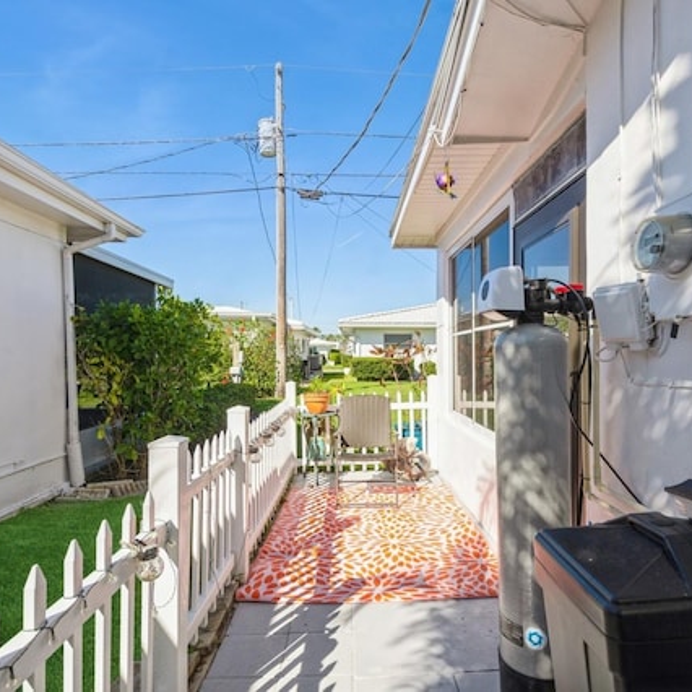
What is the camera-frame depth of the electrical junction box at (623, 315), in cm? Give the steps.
Opposite edges: (634, 281), (634, 349)
True size parallel to the image plane ≈ 25.5 cm
Apparent size = 349 - 281 = 68 px
Focal length ≈ 500 px
Distance from the camera = focal length * true size / apparent size = 500 * 25.5 / 68 = 187.5 cm
